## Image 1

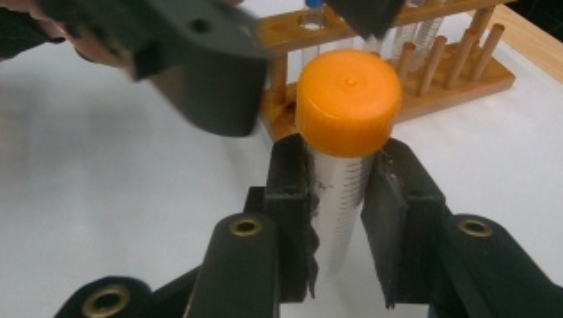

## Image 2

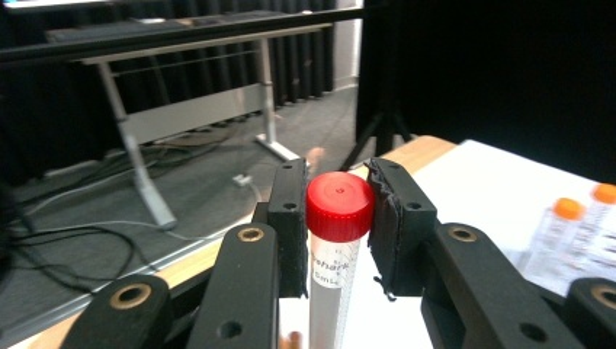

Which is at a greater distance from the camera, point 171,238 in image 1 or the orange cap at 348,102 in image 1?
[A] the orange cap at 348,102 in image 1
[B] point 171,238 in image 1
[B]
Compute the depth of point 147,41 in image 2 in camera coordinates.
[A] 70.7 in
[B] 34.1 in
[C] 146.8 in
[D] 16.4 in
[B]
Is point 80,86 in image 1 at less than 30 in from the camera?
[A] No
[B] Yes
[B]
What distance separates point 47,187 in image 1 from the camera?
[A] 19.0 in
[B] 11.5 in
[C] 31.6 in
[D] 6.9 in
[B]
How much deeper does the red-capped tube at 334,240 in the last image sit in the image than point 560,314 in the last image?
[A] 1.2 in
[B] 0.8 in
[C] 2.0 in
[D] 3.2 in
[A]
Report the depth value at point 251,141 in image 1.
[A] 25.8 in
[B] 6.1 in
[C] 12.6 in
[C]
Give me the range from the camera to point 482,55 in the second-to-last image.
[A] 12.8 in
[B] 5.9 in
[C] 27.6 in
[A]
